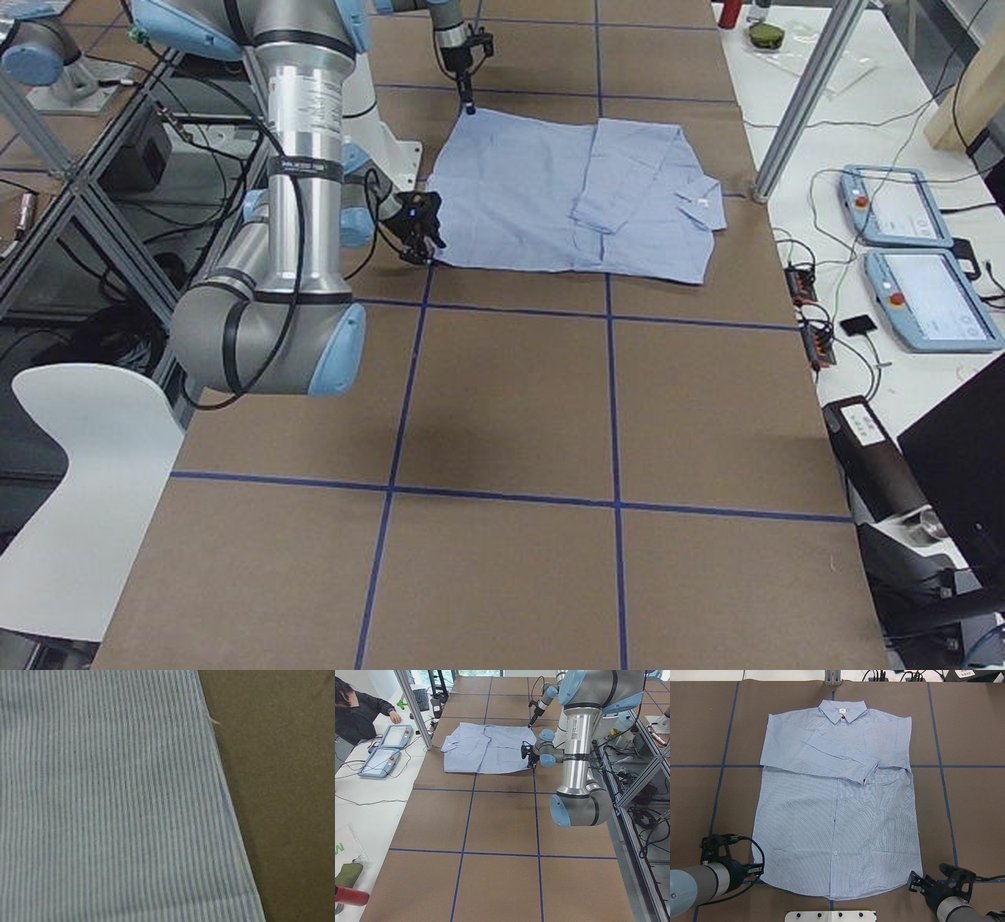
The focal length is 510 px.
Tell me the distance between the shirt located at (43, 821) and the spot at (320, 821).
roughly 4.5 inches
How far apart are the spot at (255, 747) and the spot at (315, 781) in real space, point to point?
roughly 1.2 inches
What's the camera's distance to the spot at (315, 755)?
roughly 8.0 inches
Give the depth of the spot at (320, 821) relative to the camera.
roughly 7.5 inches
